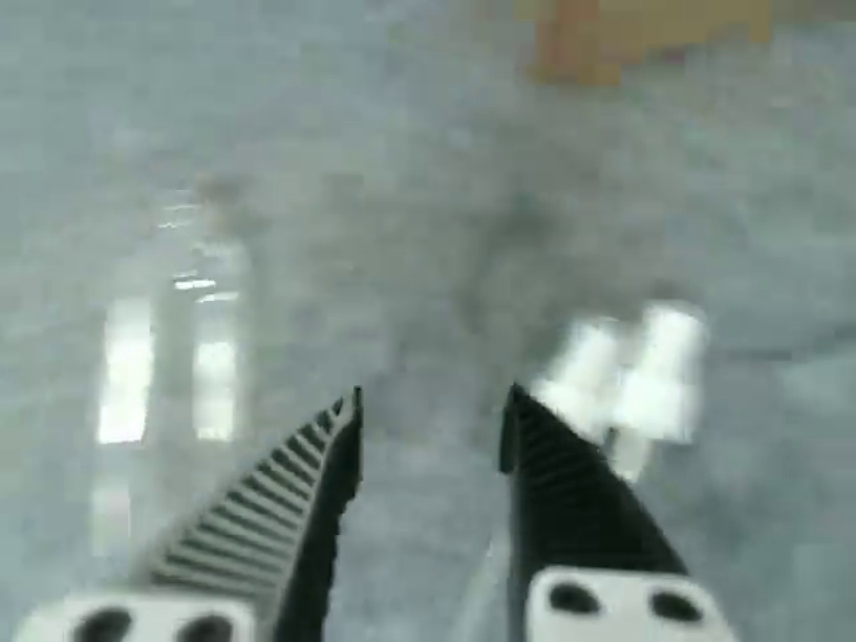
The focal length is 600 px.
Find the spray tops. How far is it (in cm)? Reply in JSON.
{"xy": [629, 381], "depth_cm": 18.7}
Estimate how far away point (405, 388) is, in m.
0.193
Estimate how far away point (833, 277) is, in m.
0.183
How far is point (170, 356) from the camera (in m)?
0.210
